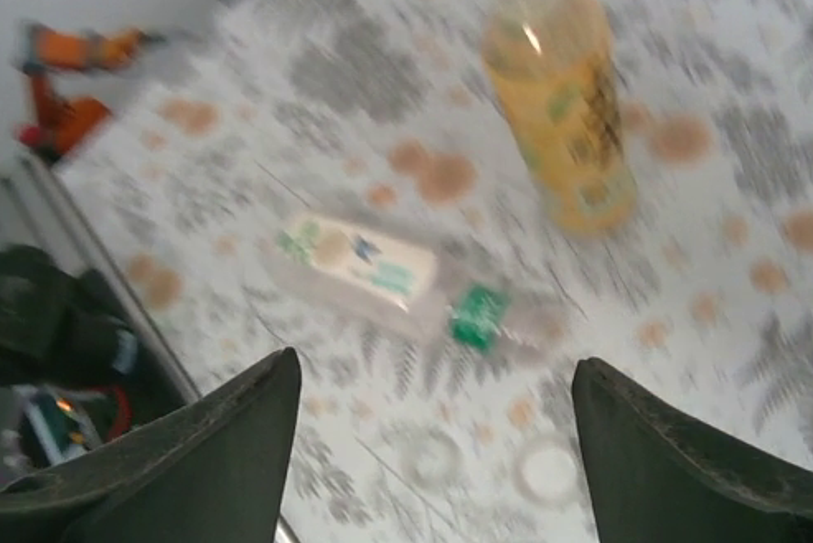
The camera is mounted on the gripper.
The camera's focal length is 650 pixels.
Should the end effector go left or right so it's aligned with the green label at (480, 311)?
Answer: Right
L/R offset to the bottle at (546, 37) from the tips?
Answer: Right: 1.9 inches
How far past the fingertips, in the pointing direction, is the green label at (480, 311)?
Answer: Approx. 6.6 inches
Compute the distance along the gripper's forward axis from the finger tips to the bottle at (546, 37).
Answer: Approx. 7.6 inches
